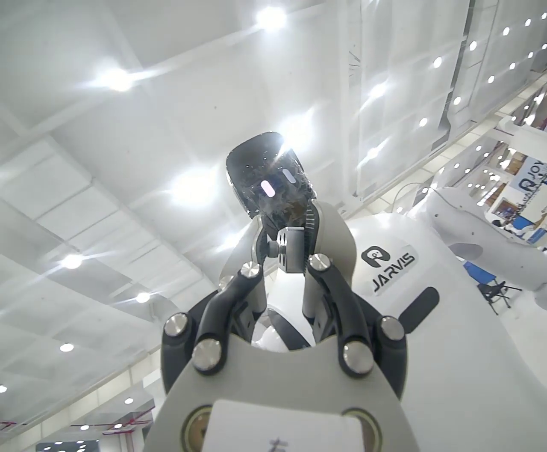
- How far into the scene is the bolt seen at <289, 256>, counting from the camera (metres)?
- 0.12 m
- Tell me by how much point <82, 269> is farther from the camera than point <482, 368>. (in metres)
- 3.79 m
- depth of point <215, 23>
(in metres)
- 3.12 m
